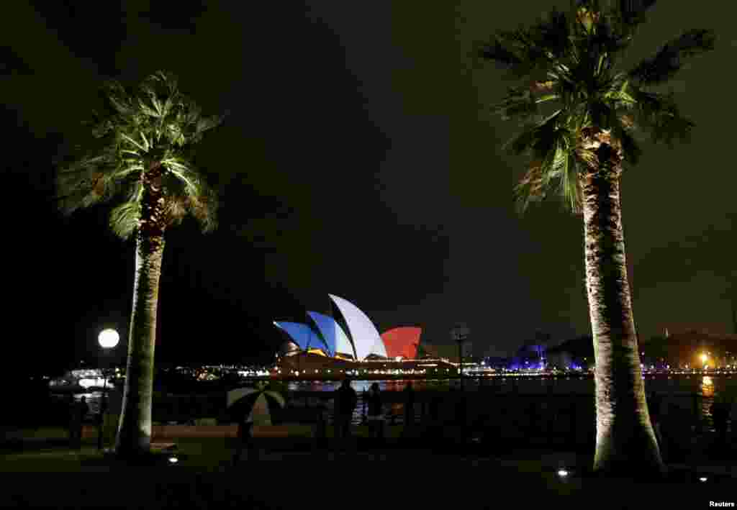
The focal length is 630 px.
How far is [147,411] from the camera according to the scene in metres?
13.9

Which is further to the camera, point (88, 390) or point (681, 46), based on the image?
point (88, 390)

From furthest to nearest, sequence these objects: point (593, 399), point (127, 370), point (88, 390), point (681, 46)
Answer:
point (88, 390), point (593, 399), point (127, 370), point (681, 46)

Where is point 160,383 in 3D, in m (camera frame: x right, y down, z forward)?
(-14.76, 9.15, 44.66)

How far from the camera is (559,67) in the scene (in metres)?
11.8

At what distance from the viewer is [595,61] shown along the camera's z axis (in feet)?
37.8

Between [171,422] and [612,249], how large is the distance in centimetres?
1775

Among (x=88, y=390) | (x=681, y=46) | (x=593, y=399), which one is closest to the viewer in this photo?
(x=681, y=46)

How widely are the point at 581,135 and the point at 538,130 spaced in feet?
2.55

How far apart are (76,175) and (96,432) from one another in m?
9.25

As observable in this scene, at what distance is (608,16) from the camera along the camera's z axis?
11.4m

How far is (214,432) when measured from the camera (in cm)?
1961

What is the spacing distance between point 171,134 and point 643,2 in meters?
10.5

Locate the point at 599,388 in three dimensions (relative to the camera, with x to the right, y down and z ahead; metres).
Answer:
(4.01, 2.33, 10.92)

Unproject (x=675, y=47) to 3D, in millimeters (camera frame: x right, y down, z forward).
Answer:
(5400, -3659, 11055)

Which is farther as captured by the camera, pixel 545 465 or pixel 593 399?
pixel 593 399

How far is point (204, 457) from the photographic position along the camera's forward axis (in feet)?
46.8

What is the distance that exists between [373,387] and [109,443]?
874cm

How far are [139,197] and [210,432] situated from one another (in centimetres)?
824

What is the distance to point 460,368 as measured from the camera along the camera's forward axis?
1443cm

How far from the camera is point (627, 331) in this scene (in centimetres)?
1080

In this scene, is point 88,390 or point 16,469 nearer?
point 16,469

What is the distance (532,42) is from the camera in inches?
452
